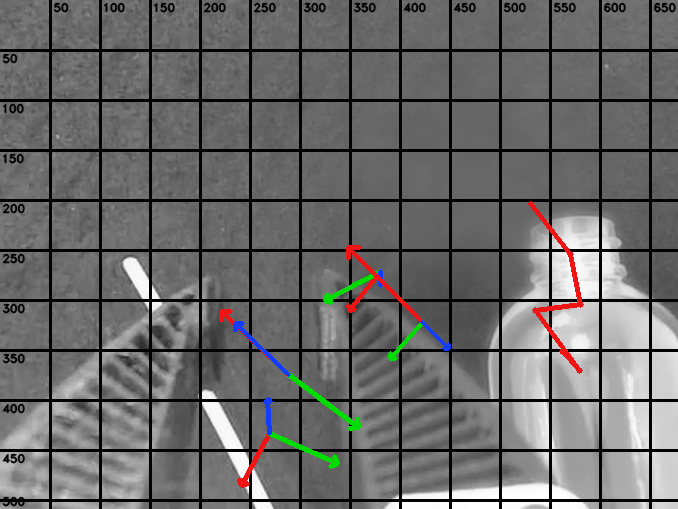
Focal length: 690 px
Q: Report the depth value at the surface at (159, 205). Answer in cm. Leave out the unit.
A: 17.7
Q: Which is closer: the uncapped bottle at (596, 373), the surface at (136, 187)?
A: uncapped bottle at (596, 373)
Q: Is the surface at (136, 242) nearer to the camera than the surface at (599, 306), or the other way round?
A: surface at (599, 306)
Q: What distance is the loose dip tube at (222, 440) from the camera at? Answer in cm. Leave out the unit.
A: 16.5
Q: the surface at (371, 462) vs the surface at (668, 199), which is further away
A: surface at (668, 199)
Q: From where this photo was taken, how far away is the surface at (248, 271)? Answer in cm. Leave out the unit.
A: 17.5
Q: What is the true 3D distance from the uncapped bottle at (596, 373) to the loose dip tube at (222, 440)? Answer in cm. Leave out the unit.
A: 8.4
